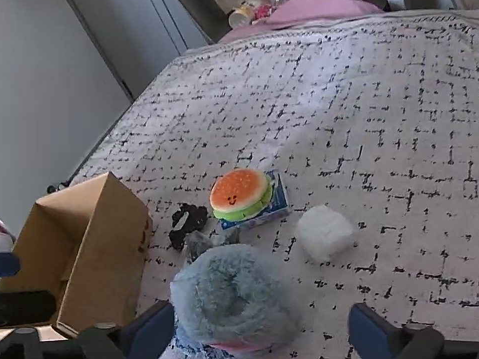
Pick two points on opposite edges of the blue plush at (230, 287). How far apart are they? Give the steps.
Physical size ≈ 8.2 cm
Endpoints: (223, 246), (242, 354)
Size in pixels = √((242 − 223)² + (354 − 246)²) = 110 px
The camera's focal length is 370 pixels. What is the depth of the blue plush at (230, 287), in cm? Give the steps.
Distance from the camera = focal length × physical size ÷ size in pixels = 370 × 8.2 ÷ 110 = 27.6 cm
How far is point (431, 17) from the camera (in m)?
0.53
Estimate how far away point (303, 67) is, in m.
0.58
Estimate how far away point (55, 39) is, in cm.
137.9
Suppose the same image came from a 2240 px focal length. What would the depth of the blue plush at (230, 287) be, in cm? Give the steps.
Distance from the camera = focal length × physical size ÷ size in pixels = 2240 × 8.2 ÷ 110 = 167.0 cm
